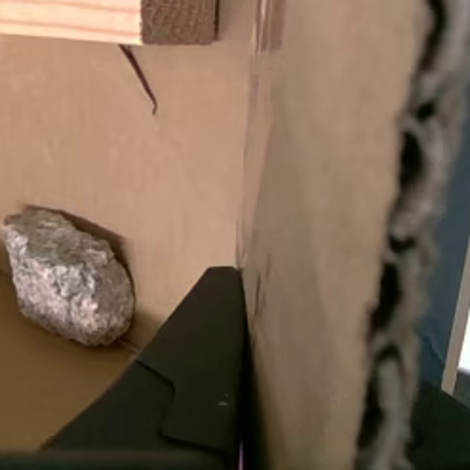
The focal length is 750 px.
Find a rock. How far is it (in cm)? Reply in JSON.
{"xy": [73, 284], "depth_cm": 28.1}
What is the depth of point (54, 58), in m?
0.293
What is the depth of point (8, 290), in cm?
33.1
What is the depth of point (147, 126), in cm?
26.8
